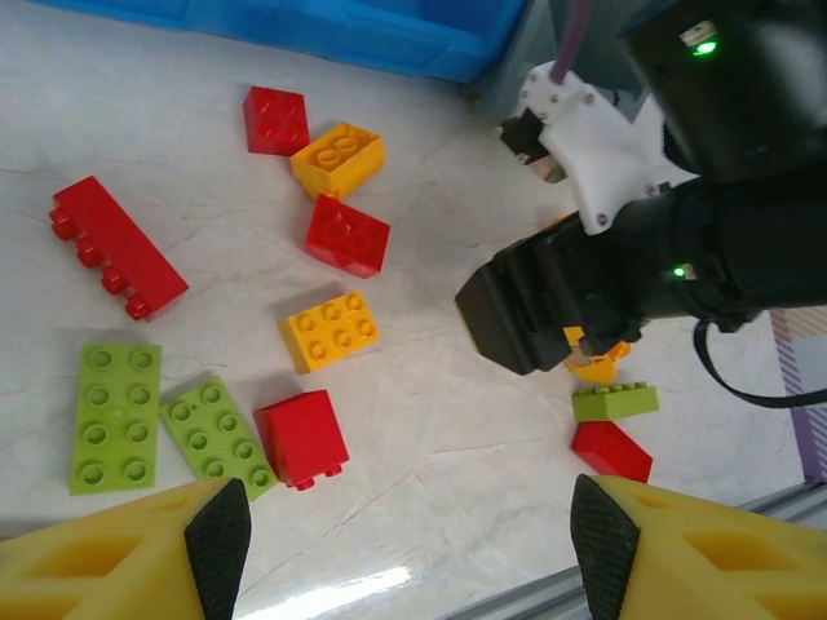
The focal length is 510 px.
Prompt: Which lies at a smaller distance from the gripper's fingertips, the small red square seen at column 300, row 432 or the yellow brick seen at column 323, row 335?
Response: the small red square

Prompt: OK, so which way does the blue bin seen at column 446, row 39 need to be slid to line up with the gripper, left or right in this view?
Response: left

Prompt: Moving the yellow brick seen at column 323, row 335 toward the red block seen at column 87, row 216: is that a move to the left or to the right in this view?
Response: left

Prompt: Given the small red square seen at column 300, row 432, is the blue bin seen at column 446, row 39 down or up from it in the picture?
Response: up

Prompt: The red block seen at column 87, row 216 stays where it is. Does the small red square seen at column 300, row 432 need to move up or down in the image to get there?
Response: up

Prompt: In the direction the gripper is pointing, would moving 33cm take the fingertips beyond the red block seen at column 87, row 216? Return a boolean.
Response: true

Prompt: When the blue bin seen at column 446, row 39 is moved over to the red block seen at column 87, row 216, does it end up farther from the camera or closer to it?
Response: closer

